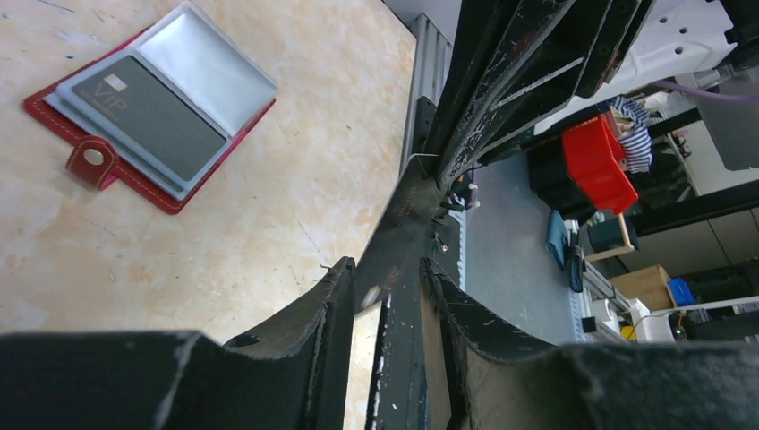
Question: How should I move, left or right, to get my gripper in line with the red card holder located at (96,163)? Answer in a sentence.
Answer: In this image, the red card holder located at (96,163) sits on the gripper's left.

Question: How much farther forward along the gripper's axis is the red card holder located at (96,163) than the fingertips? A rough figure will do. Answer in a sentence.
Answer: The forward distance from the fingertips along the tool axis to the red card holder located at (96,163) is 8 cm.

